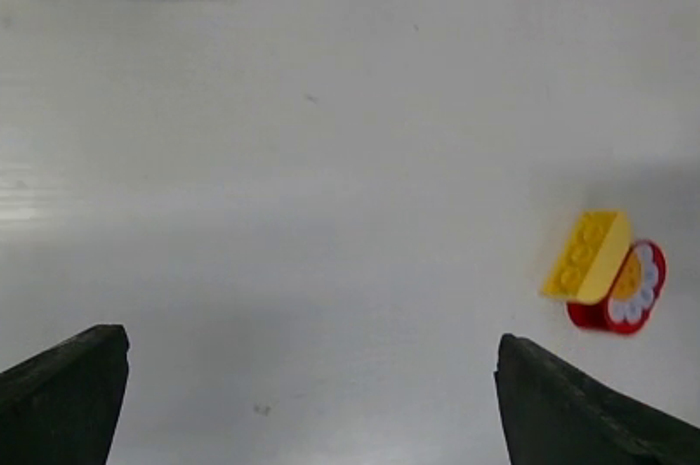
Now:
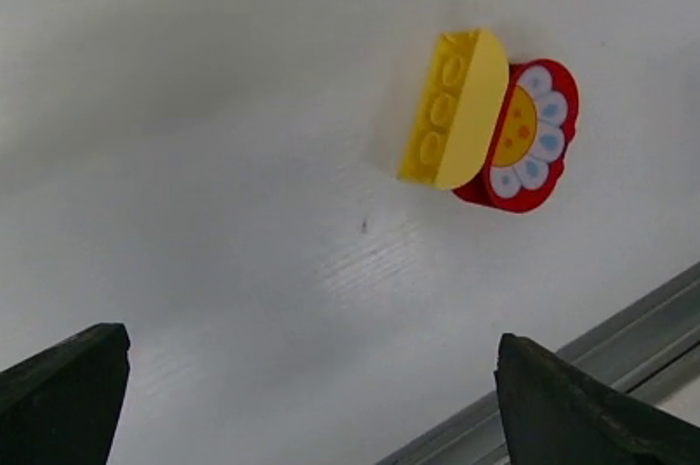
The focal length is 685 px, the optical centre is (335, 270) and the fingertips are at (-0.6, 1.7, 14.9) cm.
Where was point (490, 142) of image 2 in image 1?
[612, 281]
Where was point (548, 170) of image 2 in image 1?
[641, 313]
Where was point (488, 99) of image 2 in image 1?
[616, 254]
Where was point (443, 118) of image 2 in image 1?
[583, 259]
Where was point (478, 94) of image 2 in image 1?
[610, 249]
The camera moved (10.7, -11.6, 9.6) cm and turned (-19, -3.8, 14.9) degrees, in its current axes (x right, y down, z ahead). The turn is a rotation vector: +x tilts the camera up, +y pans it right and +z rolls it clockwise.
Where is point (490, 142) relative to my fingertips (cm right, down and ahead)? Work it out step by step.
In image 1: (612, 281)
Lens distortion: small
Corrected for the turn = (612, 281) rotated by (19, 3.8, -14.9) degrees = (650, -43)
Shift in y = -43 - 142 = -185 px
Pixels from centre = -43 - 270 = -313 px
Depth = (focal length × move down - pixels from centre × move ahead) / shift = (685 × (-11.6) - (-313) × 9.6) / (-185) = (-7946 - (-3004.8)) / (-185) = -4941.2 / (-185) = 26.7 cm
Right of the camera = (x - centre x) × depth / focal length = (490 - 335) × 26.7 / 685 = 6.0 cm
Down from the camera = (y - centre y) × depth / focal length = (142 - 270) × 26.7 / 685 = -5.0 cm
From the fingertips = (right, down, depth) - fingertips = (6.0, -5.0, 26.7) - (-0.6, 1.7, 14.9) = (6.6, -6.7, 11.8) cm
Between the fingers? no
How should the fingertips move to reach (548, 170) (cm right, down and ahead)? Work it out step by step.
In image 1: (641, 313)
Lens distortion: small
Corrected for the turn = (641, 313) rotated by (19, 3.8, -14.9) degrees = (686, -15)
Shift in y = -15 - 170 = -185 px
Pixels from centre = -15 - 270 = -285 px
Depth = (focal length × move down - pixels from centre × move ahead) / shift = (685 × (-11.6) - (-285) × 9.6) / (-185) = (-7946 - (-2736)) / (-185) = -5210 / (-185) = 28.2 cm
Right of the camera = (x - centre x) × depth / focal length = (548 - 335) × 28.2 / 685 = 8.8 cm
Down from the camera = (y - centre y) × depth / focal length = (170 - 270) × 28.2 / 685 = -4.1 cm
From the fingertips = (right, down, depth) - fingertips = (8.8, -4.1, 28.2) - (-0.6, 1.7, 14.9) = (9.4, -5.8, 13.3) cm
Between the fingers? no
